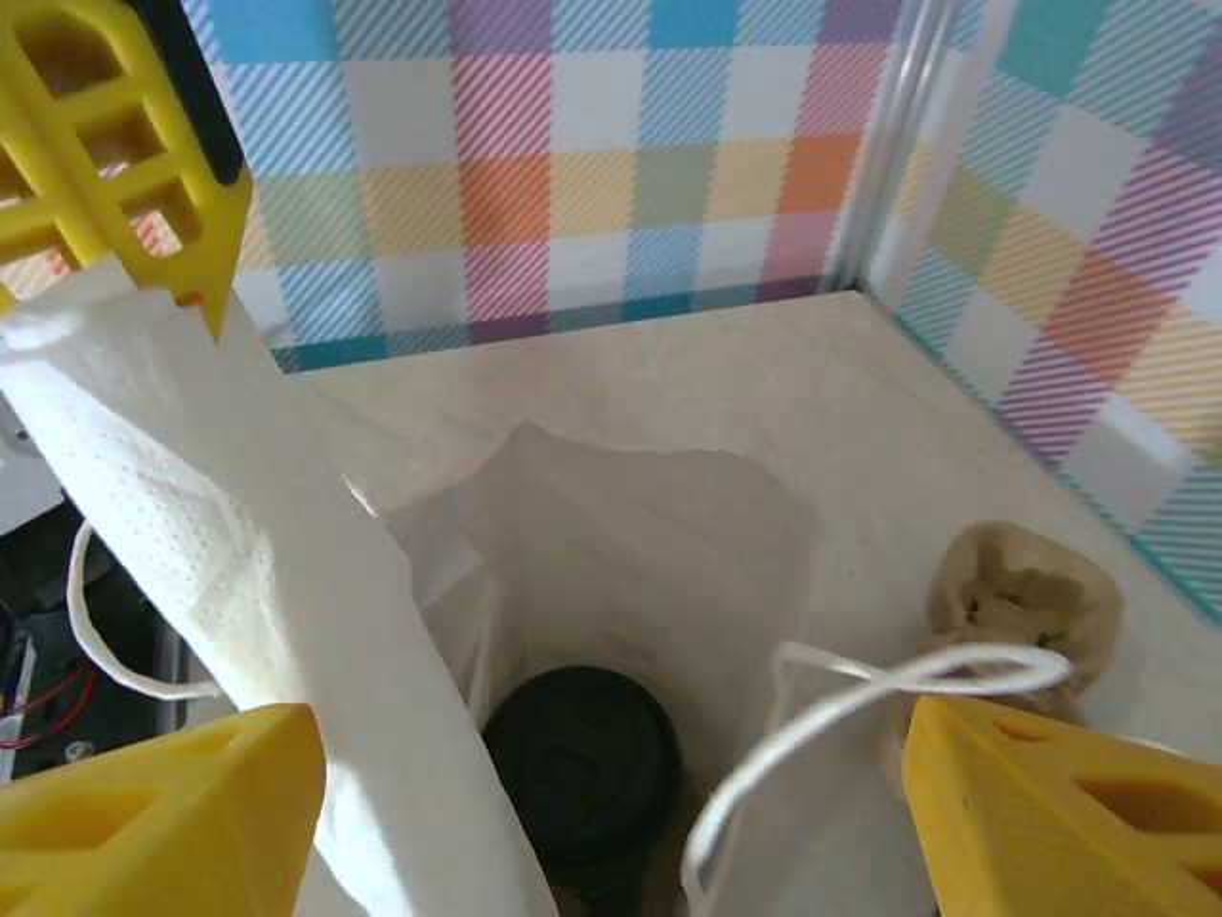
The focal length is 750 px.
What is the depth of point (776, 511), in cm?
26.8
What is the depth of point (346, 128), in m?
0.624
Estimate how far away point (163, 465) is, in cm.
8.5
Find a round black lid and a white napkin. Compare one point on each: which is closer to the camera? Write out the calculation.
Round black lid: at (583, 746), depth ~ 31.4 cm
White napkin: at (176, 438), depth ~ 8.7 cm
Compare the depths: 8.7 < 31.4
Closer to the camera: white napkin
